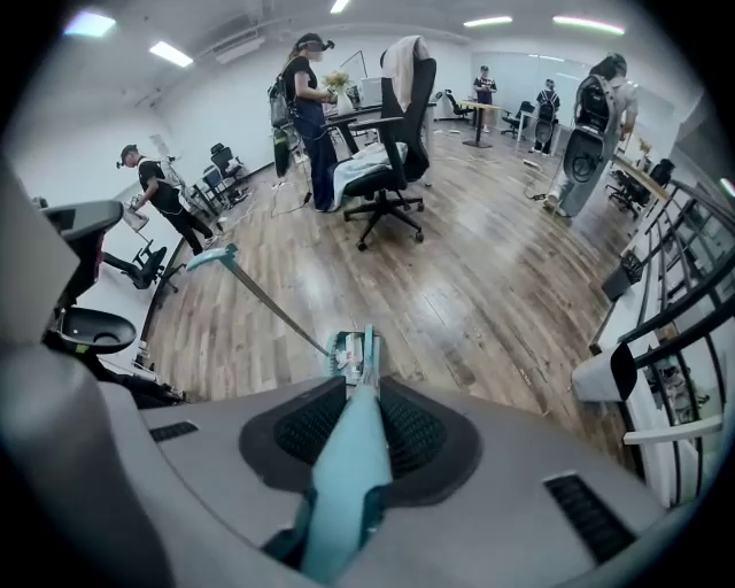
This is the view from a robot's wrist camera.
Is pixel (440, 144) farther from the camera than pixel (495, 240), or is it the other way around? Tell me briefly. My answer is pixel (440, 144).
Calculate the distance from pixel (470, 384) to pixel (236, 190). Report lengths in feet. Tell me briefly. It comes to 13.9 feet.
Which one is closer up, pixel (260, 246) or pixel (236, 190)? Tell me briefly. Pixel (260, 246) sits closer.
